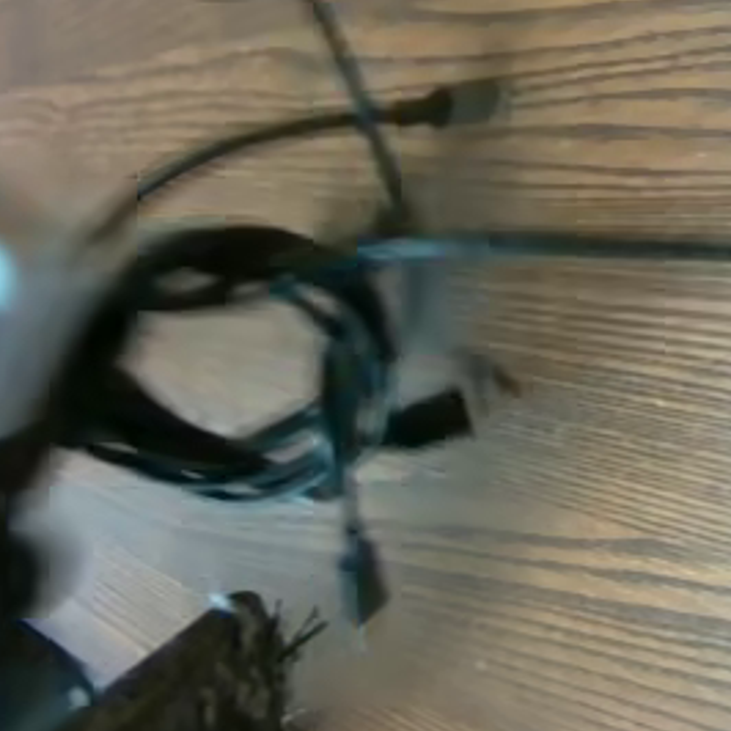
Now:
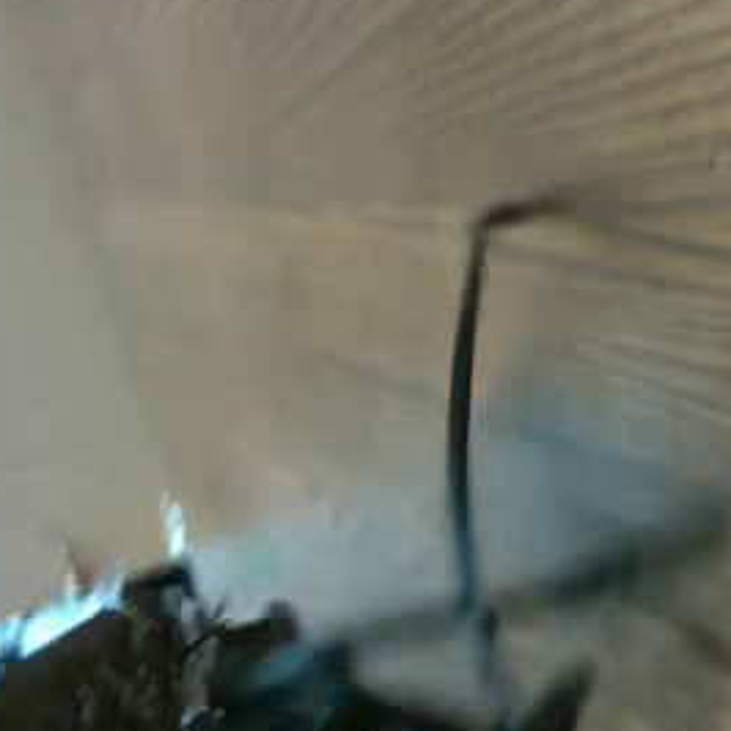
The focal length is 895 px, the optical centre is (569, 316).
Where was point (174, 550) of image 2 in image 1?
out of view
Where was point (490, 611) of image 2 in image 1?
hidden
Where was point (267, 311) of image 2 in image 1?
[42, 208]
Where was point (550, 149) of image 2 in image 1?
out of view
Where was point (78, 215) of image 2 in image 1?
out of view
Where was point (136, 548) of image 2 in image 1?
out of view
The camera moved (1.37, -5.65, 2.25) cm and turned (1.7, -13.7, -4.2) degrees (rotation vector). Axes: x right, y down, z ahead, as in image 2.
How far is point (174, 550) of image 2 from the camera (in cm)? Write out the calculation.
Same point in image 1: out of view, so can't triangulate
Estimated depth: about 95.0 cm
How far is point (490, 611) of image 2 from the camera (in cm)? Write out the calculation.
Same point in image 1: hidden, so can't triangulate
Estimated depth: about 36.4 cm
